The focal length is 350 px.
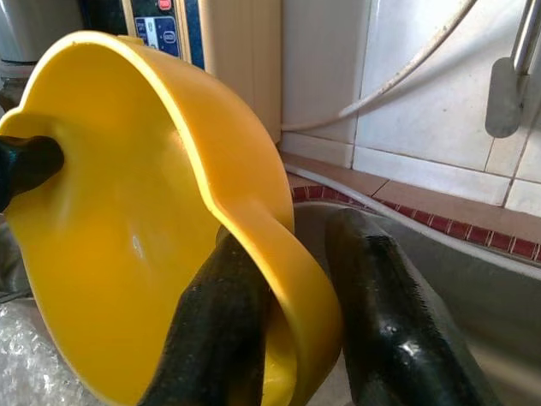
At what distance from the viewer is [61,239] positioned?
0.543 feet

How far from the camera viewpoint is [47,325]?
143 mm

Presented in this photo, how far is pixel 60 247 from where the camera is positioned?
6.48 inches

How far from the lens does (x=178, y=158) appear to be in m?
0.156

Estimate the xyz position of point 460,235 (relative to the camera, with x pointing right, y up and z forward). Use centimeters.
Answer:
(19.6, -3.3, 35.0)

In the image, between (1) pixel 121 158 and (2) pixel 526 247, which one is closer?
(1) pixel 121 158

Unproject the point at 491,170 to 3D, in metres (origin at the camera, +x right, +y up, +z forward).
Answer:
(0.253, 0.037, 0.387)

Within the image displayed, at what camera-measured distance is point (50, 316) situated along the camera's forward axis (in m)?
0.151

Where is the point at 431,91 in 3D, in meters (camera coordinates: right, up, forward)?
(0.184, 0.129, 0.389)

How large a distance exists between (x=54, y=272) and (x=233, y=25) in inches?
12.07

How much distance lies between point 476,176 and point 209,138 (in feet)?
1.355

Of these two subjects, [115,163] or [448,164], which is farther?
[448,164]

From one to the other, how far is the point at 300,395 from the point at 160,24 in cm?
40.2

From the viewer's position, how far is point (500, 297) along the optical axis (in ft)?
1.096

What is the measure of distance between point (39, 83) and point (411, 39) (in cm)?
38.4

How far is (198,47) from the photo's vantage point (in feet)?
1.156

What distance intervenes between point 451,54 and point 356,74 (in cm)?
11.0

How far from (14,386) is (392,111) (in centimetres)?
43.2

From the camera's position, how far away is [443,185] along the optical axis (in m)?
0.421

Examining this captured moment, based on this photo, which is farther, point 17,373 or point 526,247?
point 526,247

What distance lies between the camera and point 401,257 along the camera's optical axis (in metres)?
0.067

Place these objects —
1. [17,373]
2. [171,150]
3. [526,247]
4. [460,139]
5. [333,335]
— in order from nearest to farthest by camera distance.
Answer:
[333,335] < [171,150] < [17,373] < [526,247] < [460,139]

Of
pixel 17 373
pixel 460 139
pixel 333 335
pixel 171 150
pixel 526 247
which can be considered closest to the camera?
pixel 333 335
